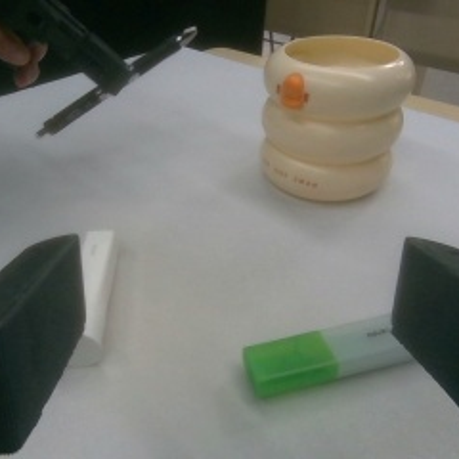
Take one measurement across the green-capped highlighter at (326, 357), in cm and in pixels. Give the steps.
True size: about 2.4 cm
Endpoints: (320, 331), (333, 381)
Size in the image = sqrt((333 - 320)^2 + (381 - 331)^2) = 52 px
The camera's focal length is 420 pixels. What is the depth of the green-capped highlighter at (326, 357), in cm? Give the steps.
Depth = focal length * true size / size in the image = 420 * 2.4 / 52 = 19.4 cm
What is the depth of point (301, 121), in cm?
28.1
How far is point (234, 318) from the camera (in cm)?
23.6
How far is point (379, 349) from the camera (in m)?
0.198
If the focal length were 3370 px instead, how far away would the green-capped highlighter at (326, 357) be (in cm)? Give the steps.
Depth = focal length * true size / size in the image = 3370 * 2.4 / 52 = 155.5 cm
